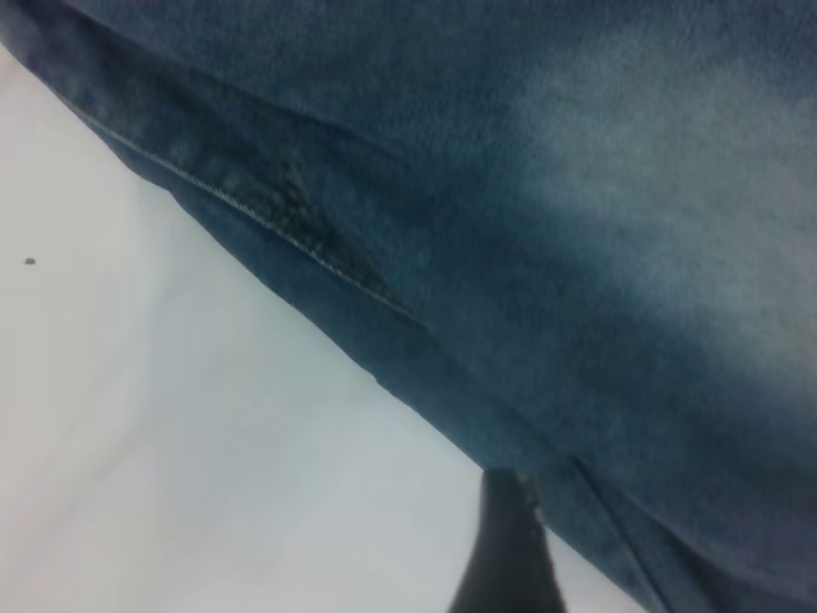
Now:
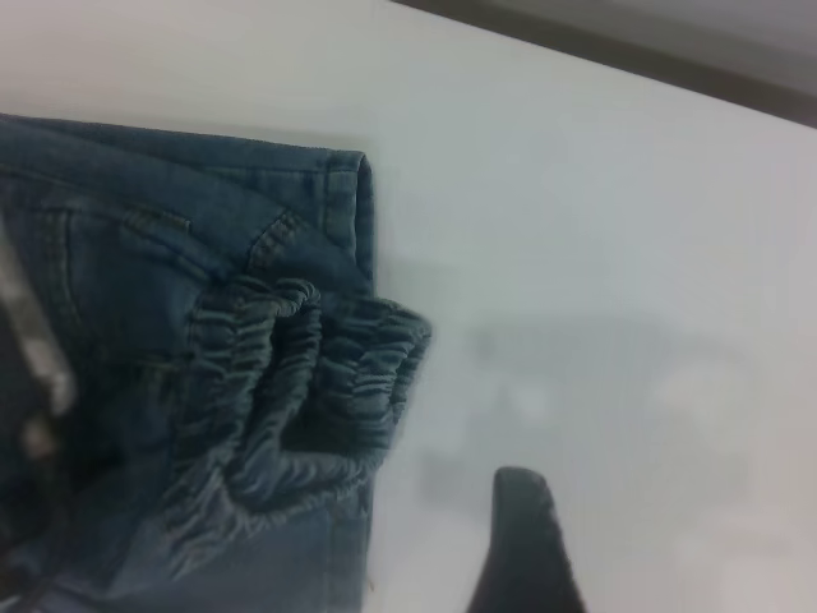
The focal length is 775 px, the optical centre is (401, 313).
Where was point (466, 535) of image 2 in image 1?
out of view
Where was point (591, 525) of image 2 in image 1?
out of view
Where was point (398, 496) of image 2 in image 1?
out of view
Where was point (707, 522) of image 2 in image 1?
out of view
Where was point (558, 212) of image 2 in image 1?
out of view
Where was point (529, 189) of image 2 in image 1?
out of view
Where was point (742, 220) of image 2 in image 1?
out of view
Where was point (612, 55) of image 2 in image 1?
out of view
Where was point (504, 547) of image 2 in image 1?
on the gripper
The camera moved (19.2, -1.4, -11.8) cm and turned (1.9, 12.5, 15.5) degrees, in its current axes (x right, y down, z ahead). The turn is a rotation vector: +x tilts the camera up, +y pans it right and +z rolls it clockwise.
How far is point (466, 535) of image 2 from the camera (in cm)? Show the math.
In image 1: out of view, so can't triangulate
Estimated depth: about 39.3 cm
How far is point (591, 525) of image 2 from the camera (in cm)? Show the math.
In image 1: out of view, so can't triangulate
Estimated depth: about 39.3 cm
